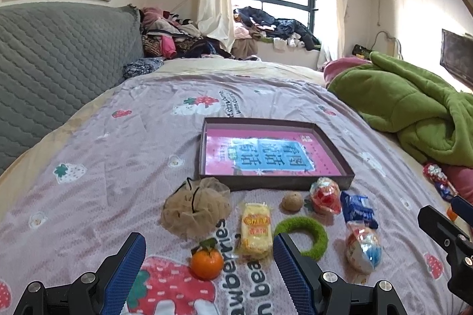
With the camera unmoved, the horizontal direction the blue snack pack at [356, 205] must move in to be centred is left.
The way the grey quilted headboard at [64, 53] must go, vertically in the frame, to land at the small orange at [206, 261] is down.
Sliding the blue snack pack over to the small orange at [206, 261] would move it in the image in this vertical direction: down.
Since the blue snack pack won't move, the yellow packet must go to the right in the image to meet it.
